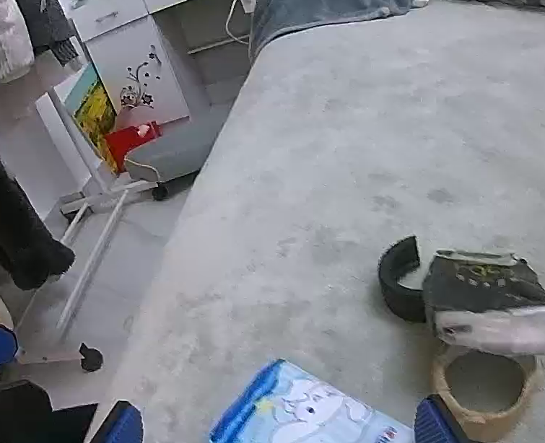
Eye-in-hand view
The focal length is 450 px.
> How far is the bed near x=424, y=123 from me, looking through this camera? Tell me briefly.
39.0 cm or so.
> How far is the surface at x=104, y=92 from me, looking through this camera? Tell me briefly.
Around 163.4 cm.
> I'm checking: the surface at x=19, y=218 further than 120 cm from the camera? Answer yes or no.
no
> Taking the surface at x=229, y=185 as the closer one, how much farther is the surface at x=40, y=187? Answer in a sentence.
It's 92.2 cm deeper.
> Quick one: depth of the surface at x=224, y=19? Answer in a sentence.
It's about 170.3 cm away.
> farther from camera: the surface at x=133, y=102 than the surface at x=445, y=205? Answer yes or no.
yes
